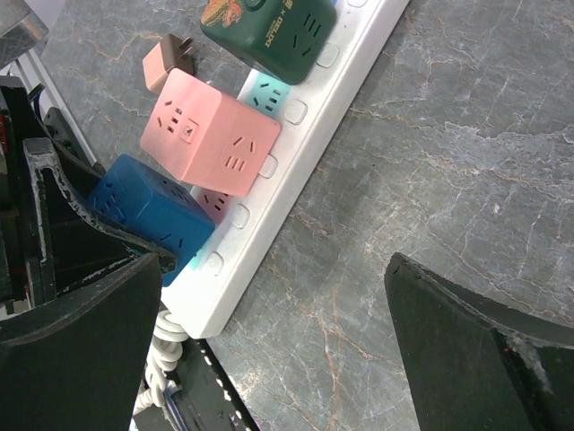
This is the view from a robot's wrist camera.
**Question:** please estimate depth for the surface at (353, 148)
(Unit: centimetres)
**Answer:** about 27.2 cm

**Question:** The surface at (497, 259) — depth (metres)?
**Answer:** about 0.215 m

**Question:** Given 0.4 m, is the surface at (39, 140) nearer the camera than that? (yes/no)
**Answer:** yes

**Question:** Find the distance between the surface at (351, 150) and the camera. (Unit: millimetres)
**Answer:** about 272 mm

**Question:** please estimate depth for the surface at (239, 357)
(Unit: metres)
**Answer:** about 0.306 m

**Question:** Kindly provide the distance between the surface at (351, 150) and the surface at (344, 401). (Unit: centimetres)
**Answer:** about 16.8 cm

